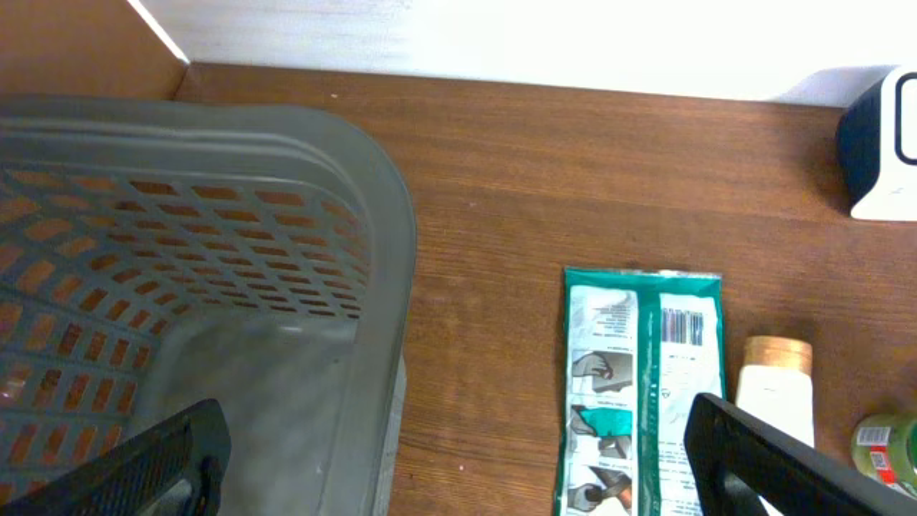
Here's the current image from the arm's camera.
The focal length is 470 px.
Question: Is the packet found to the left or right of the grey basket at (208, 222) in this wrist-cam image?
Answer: right

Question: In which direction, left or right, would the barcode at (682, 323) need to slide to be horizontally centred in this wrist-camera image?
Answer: left

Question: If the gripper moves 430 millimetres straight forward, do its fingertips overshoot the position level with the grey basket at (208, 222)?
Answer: yes

